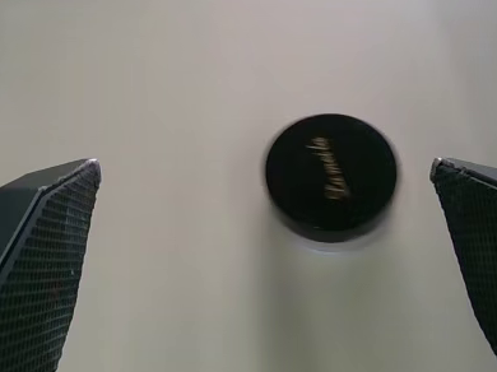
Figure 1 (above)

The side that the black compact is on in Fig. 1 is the right.
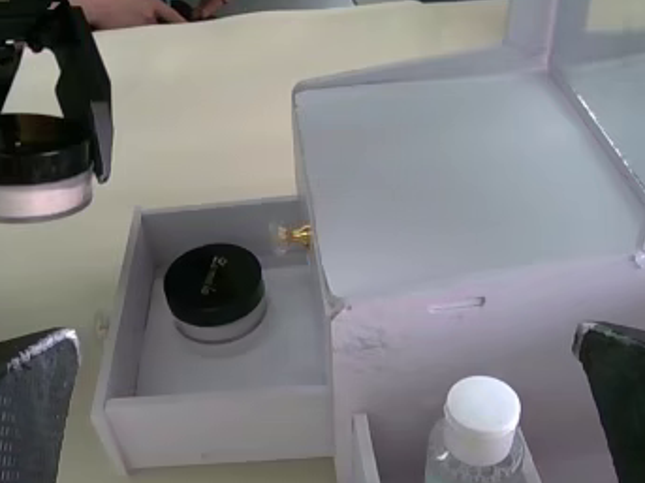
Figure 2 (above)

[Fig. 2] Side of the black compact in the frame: left.
